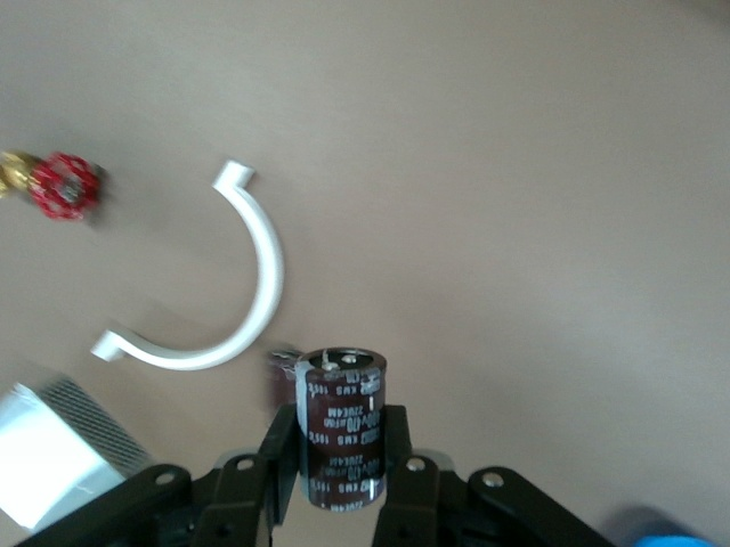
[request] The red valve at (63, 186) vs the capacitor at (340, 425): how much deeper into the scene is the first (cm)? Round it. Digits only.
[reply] 19
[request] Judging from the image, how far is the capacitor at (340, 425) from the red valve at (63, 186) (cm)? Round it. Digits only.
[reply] 31
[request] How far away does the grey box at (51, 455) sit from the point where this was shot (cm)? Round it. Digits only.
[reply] 36
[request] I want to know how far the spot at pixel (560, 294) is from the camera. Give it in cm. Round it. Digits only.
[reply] 36
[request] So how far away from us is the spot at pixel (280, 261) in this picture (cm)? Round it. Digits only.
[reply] 36
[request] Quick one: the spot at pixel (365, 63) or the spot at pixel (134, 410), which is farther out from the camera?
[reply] spot at pixel (134, 410)
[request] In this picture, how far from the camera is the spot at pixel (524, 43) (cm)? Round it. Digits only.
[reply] 33
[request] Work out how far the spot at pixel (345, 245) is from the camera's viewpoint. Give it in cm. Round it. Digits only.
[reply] 36
